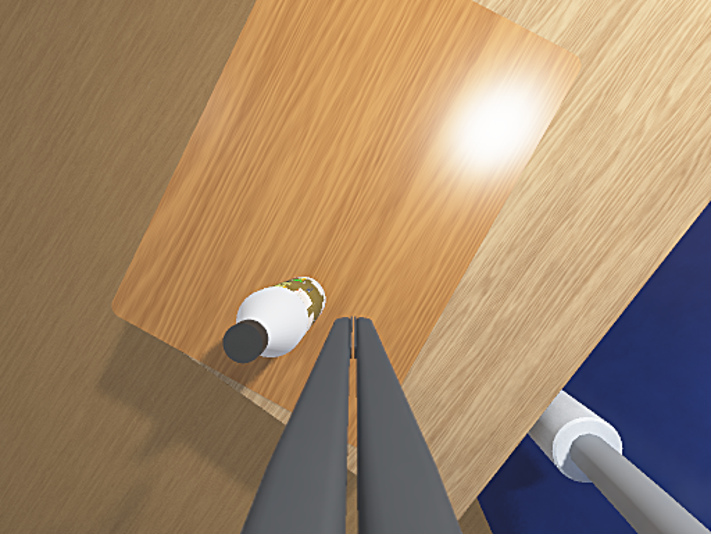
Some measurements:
[request] Is the gripper's aim off the surface at <377, 107> by no more than 5 cm? Answer in JSON.
[reply] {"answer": false}
[request] Identify whether the surface at <450, 219> is left or right of the gripper in the image. Answer in JSON.
[reply] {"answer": "right"}
[request] Up-down offset from the TCP line to the surface at <232, 348>, per the wrist camera, in centimeters? Answer in JSON. Positive means down.
[reply] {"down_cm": 6.9}
[request] How far does the bottle at <274, 320> sit from the gripper fingertips, in centimeters? Answer in JSON.
[reply] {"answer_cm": 13.8}
[request] what's the forward distance to the surface at <377, 107> from the fingertips along the gripper's pointing direction
Give it in centimeters. Answer in JSON.
[reply] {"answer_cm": 34.0}
